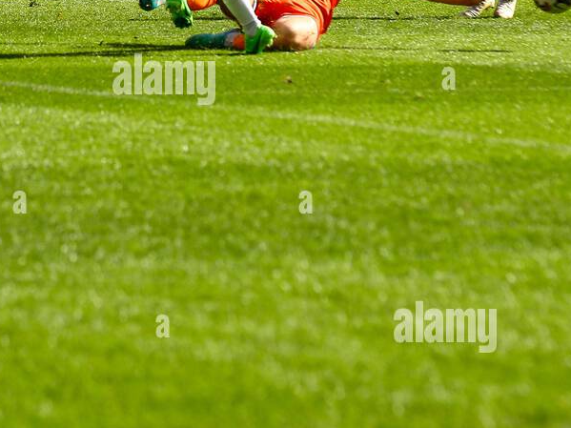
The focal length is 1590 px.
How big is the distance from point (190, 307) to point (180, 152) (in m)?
2.15

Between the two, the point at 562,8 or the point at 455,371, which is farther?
the point at 562,8

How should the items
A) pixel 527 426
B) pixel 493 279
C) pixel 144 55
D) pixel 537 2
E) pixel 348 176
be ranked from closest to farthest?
1. pixel 527 426
2. pixel 493 279
3. pixel 348 176
4. pixel 144 55
5. pixel 537 2

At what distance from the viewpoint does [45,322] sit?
386 centimetres

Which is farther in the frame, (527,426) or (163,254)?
(163,254)

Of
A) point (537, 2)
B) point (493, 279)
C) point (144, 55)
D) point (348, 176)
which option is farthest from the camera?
point (537, 2)

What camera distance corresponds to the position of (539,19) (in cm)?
1244

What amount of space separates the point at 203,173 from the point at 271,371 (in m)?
2.22

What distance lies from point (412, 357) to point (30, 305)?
3.24 ft

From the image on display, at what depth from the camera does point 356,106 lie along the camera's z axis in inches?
293

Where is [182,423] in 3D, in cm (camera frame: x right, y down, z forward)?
(-21, 42, 324)

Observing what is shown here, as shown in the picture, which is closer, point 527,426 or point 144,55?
point 527,426

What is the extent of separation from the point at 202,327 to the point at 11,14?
868 cm

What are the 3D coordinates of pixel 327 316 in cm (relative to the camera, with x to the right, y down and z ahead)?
(10, 25, 396)

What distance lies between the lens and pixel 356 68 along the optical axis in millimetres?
8883

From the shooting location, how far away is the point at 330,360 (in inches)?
143

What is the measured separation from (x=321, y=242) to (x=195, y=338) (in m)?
1.01

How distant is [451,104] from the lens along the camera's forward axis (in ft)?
24.9

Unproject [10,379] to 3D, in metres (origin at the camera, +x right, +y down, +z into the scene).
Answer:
(-0.60, 0.36, 3.46)

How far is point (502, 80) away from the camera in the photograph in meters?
8.54

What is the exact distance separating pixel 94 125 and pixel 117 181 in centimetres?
125

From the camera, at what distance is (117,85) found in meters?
7.95

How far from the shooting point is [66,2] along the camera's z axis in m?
13.3
